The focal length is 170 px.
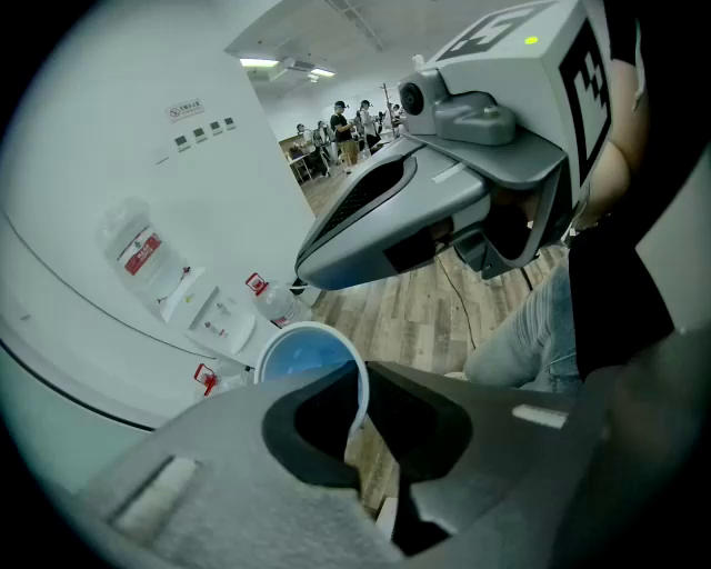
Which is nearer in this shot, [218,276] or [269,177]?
[218,276]

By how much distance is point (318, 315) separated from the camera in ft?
4.384

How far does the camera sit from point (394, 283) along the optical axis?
4.272ft

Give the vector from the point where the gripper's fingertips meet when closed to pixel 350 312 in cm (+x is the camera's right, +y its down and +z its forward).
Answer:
(-5.8, 18.8, 114.7)

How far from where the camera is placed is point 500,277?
1024 mm

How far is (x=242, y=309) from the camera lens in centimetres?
82.6

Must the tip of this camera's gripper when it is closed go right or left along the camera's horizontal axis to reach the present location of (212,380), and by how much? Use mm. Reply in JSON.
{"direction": "left", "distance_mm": 775}

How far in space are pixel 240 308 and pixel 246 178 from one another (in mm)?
936

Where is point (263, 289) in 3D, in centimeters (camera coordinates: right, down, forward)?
(-60.1, 5.4, 99.9)

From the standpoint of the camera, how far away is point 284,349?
0.386 feet

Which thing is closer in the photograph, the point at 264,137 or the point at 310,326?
the point at 310,326

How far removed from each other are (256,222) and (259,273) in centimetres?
39.3

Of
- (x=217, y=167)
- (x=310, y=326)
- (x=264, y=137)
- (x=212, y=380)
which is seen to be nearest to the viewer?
(x=310, y=326)

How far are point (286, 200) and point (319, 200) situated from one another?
5.914 feet

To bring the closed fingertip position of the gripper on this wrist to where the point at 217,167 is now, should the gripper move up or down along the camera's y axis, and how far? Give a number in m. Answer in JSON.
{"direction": "up", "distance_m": 0.791}

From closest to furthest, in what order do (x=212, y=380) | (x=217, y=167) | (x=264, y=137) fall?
(x=212, y=380), (x=217, y=167), (x=264, y=137)

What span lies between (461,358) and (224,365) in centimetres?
142.2

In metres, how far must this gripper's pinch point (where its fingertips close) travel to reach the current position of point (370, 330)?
1.048

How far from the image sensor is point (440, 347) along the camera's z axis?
2.943 feet

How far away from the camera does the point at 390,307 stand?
118.4 cm

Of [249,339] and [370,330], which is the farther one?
[370,330]

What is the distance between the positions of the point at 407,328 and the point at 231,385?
1086 millimetres

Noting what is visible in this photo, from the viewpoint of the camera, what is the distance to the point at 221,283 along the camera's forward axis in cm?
69.6

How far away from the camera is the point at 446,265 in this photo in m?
1.256

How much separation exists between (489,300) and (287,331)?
1.272 metres

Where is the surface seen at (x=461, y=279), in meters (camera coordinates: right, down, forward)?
(0.778, -0.012, 1.130)

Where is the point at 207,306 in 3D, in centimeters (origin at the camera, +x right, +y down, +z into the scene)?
(-71.9, 12.1, 64.2)
